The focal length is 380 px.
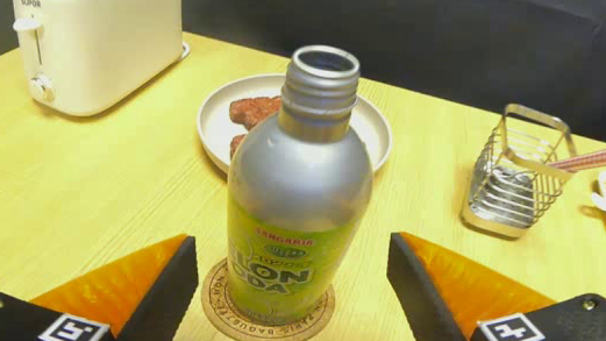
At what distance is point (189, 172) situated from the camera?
35.1cm

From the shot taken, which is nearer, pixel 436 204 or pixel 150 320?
pixel 150 320

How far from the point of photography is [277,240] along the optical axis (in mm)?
149

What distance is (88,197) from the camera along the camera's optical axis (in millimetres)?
312

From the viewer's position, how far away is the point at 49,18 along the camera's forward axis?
301mm

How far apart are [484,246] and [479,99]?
36.9 cm

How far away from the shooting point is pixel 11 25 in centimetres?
76.0

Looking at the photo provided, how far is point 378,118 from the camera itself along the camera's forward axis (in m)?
0.388

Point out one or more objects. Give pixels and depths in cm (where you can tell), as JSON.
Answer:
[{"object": "toaster", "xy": [99, 34], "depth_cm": 34.5}, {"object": "round coaster", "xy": [266, 333], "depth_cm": 23.8}, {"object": "wire rack", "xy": [515, 172]}, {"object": "plate", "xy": [372, 132], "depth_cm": 39.3}, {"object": "bottle", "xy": [299, 191], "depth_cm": 13.2}, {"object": "wooden table", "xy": [29, 184], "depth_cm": 30.8}]

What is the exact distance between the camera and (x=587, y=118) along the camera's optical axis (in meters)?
0.528

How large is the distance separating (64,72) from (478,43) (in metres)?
0.581

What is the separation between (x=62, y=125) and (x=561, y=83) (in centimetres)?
72.9

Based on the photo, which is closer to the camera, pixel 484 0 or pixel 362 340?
pixel 362 340

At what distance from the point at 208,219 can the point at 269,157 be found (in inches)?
7.82

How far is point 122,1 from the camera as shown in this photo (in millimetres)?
352

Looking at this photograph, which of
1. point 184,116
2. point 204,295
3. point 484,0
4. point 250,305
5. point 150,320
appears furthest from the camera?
point 484,0

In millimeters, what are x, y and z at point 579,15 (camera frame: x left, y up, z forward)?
(-438, 244, 429)

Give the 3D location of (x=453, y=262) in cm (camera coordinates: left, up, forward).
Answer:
(-5.4, -4.1, 12.8)
